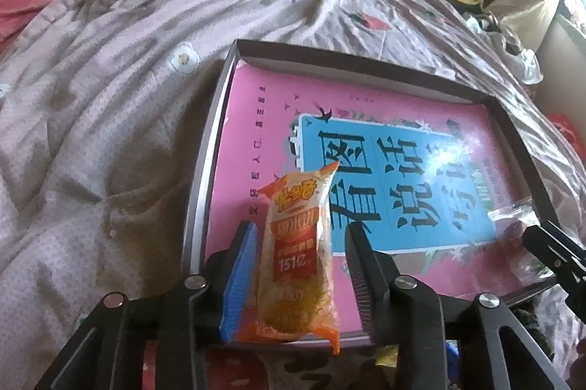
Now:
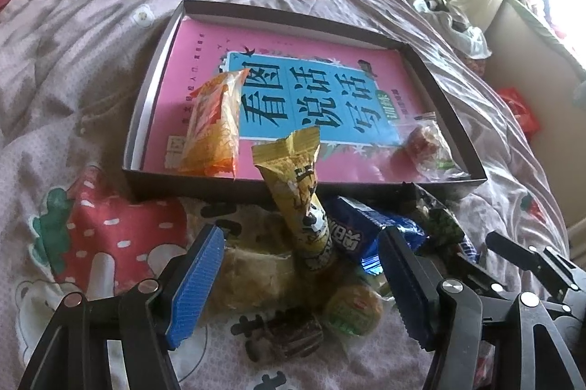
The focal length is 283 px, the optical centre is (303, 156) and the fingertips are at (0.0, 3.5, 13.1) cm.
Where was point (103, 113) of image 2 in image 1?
[138, 214]
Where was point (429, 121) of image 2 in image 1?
[527, 208]
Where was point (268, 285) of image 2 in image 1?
out of view
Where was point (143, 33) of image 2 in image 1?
[185, 84]
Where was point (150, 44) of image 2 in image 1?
[195, 104]
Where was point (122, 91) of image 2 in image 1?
[161, 181]
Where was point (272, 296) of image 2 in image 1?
out of view
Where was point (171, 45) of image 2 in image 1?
[224, 107]
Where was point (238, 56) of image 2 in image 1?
[312, 122]
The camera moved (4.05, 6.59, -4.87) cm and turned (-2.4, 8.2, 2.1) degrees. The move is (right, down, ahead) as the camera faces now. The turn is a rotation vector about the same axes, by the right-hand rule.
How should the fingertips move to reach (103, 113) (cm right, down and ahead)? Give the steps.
In image 1: (138, 214)
Lens distortion: too large to triangulate
Depth by eye ≈ 18.0 cm
Right of the camera ≈ -15.8 cm
Down from the camera ≈ -3.4 cm
Offset = (right, down, depth) − fingertips = (-15.8, -3.4, 18.0) − (0.0, 3.5, 13.1) = (-15.8, -6.9, 4.9) cm
Between the fingers? no
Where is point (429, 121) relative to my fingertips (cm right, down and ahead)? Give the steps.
In image 1: (527, 208)
Lens distortion: too large to triangulate
Depth by eye ≈ 24.5 cm
Right of the camera ≈ 11.8 cm
Down from the camera ≈ -3.3 cm
Offset = (right, down, depth) − fingertips = (11.8, -3.3, 24.5) − (0.0, 3.5, 13.1) = (11.8, -6.8, 11.4) cm
Between the fingers? no
